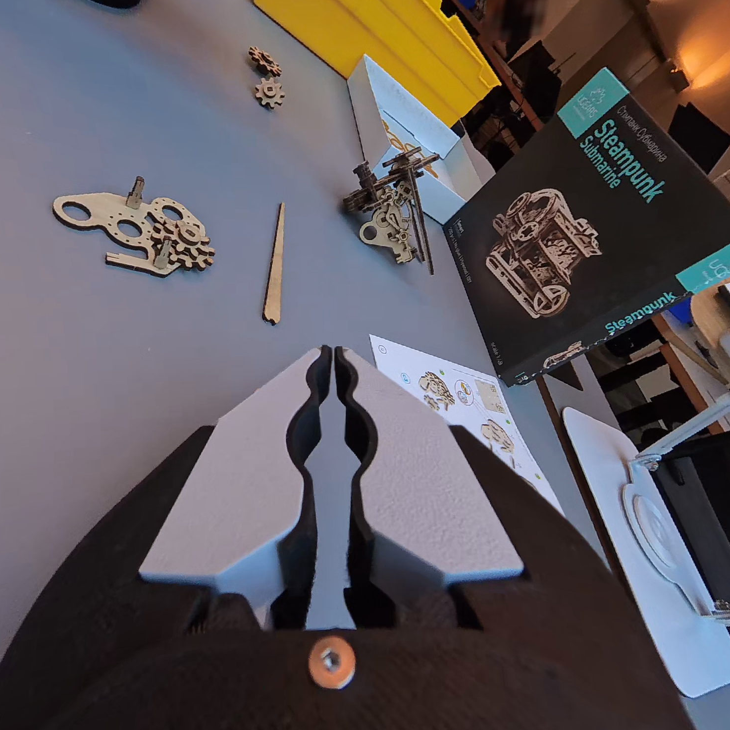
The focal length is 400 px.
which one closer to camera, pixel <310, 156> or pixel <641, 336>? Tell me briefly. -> That would be pixel <310, 156>.
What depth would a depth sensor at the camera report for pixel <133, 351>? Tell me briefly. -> Depth: 14.9 cm.
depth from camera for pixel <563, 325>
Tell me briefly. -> It's 31.2 cm away.
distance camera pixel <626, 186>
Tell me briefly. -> The depth is 30.1 cm.
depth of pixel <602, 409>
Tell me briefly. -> Looks like 48.5 cm.
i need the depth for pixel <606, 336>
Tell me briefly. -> Roughly 29.3 cm from the viewpoint.
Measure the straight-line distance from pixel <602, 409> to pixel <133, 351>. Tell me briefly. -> 49.9 cm or so.
